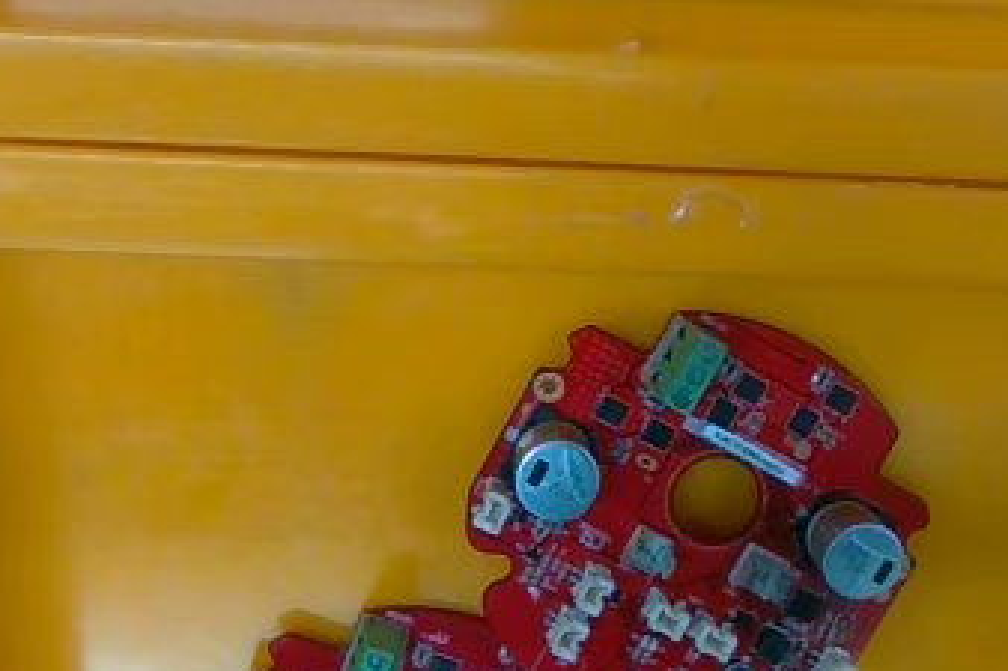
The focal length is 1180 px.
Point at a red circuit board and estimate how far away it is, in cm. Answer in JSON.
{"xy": [624, 612], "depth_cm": 24.4}
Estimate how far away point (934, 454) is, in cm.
24.7
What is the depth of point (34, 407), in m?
0.24
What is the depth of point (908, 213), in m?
0.16
